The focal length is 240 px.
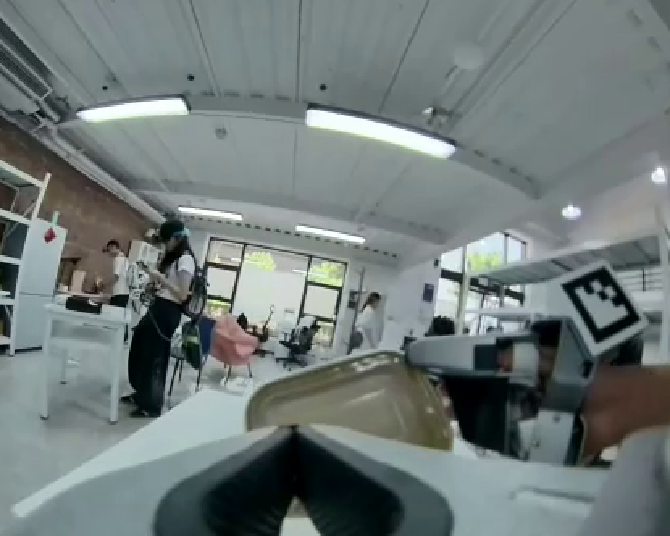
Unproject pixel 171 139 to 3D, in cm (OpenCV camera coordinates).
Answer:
(-190.0, -167.5, 247.6)

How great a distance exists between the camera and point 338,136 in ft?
8.024

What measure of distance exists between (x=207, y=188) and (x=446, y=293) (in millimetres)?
5401

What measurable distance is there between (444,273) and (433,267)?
0.335m

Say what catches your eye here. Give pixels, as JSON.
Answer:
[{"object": "container", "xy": [347, 399]}]

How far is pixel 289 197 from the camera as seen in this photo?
384.0 cm

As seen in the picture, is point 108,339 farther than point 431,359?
Yes

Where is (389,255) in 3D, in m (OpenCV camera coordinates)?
(1.186, -0.270, 5.396)

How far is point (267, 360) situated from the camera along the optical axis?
419.1 cm

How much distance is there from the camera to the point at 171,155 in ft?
9.174

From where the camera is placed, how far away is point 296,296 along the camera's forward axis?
4613 mm

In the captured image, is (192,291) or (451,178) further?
(451,178)

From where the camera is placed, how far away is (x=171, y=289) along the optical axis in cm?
149.7

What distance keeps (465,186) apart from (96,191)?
5188 millimetres

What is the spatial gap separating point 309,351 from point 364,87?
403.6 cm

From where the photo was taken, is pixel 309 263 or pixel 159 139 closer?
pixel 159 139

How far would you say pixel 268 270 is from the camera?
457.9 cm

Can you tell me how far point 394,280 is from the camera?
5.372m
